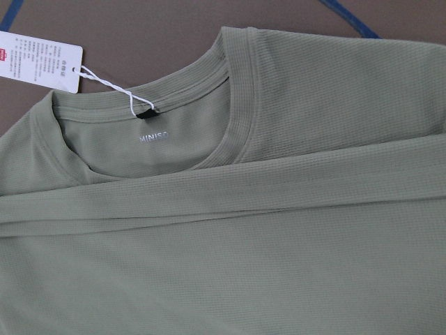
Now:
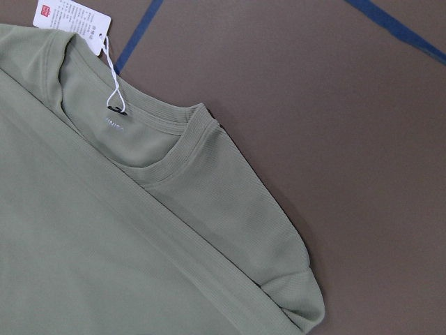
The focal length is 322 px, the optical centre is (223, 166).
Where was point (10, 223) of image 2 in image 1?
out of view
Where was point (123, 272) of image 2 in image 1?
[36, 239]
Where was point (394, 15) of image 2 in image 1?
out of view
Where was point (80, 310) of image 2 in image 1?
out of view
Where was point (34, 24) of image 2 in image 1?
out of view
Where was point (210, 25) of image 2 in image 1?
out of view
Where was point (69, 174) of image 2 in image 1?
out of view
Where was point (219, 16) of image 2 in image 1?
out of view
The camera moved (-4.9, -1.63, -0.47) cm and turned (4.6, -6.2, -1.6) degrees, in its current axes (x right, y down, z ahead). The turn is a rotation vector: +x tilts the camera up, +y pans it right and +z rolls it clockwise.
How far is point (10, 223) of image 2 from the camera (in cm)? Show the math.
Match in image 1: out of view, so can't triangulate
Estimated depth: about 38.3 cm
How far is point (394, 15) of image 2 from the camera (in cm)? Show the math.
Match in image 1: out of view, so can't triangulate
Estimated depth: about 23.8 cm
